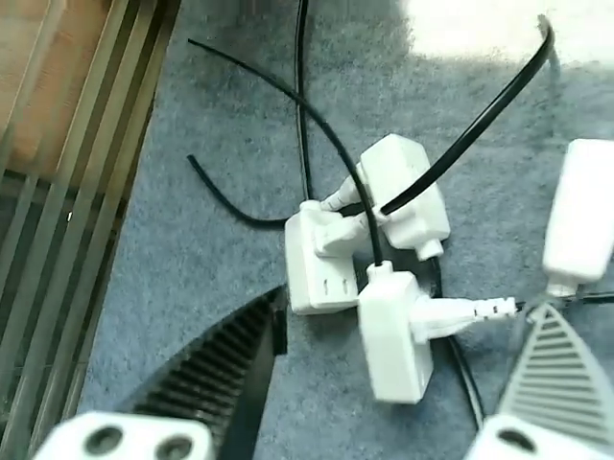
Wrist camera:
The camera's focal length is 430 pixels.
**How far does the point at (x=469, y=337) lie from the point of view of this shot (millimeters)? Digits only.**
190

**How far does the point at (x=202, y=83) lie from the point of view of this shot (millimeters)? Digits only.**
295

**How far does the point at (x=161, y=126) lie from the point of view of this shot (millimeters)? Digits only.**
314

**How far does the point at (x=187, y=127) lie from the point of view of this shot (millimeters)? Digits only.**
299

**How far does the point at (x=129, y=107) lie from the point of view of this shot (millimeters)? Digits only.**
373

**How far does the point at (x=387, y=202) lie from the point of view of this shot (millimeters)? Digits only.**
184

